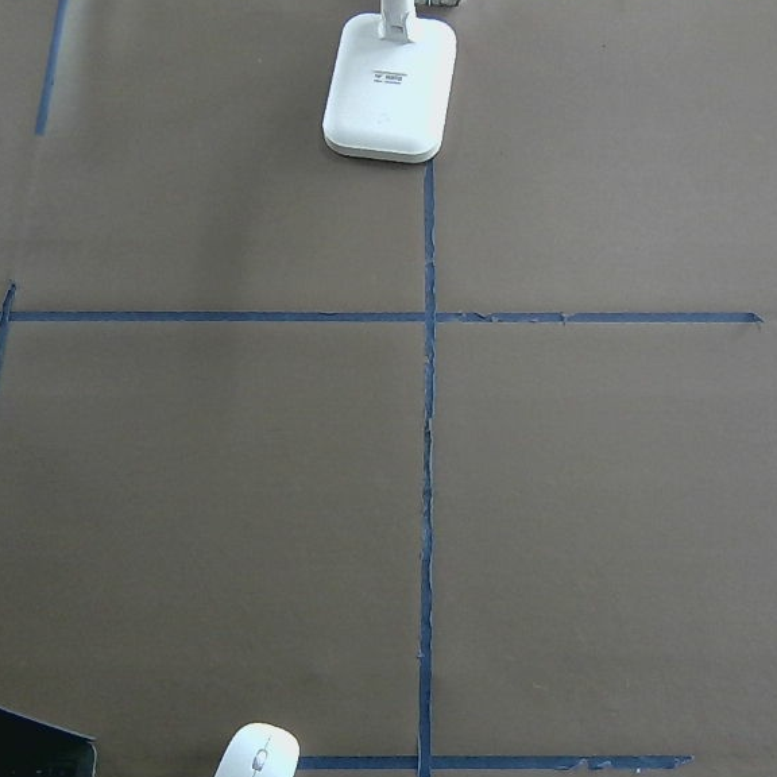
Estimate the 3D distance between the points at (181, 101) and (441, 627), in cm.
60.6
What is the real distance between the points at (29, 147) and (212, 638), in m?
0.543
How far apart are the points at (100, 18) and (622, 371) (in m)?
0.678
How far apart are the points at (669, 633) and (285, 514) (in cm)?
34.5
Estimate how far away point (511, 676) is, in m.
0.783
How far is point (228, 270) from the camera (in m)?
0.913
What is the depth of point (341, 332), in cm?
89.2
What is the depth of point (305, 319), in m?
0.897
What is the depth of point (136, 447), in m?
0.850
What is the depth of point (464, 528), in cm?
82.3
